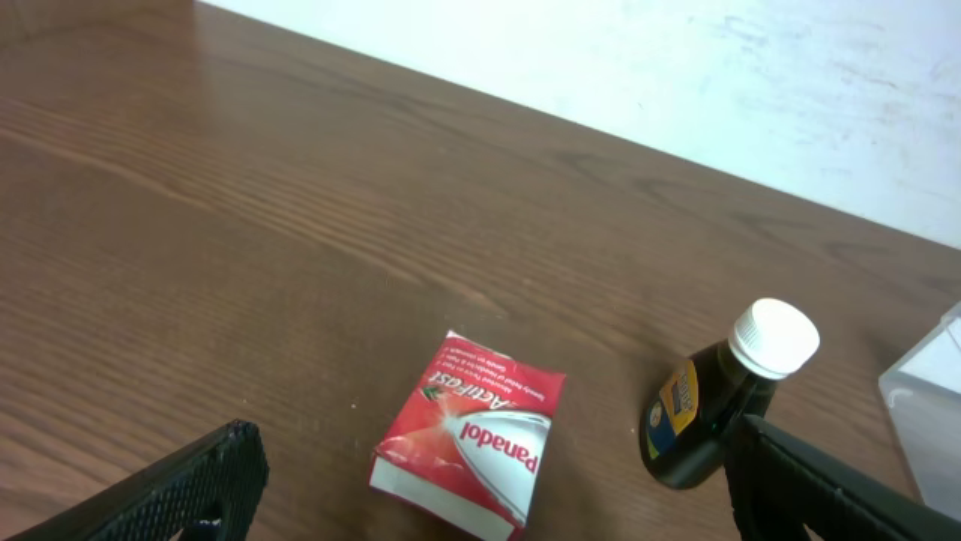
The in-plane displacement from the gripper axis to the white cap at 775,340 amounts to 12 centimetres to the right and 4 centimetres down.
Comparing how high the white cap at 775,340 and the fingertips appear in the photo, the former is higher.
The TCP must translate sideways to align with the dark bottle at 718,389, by 11 centimetres to the right.
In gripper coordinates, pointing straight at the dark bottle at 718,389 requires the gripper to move down.
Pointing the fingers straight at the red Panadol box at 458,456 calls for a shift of 1 centimetre to the left and 10 centimetres down.
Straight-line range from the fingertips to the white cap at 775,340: 16 centimetres.
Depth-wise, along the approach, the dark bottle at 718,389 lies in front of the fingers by 11 centimetres.
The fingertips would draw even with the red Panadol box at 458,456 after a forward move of 9 centimetres.
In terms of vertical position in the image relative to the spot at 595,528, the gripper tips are further up.
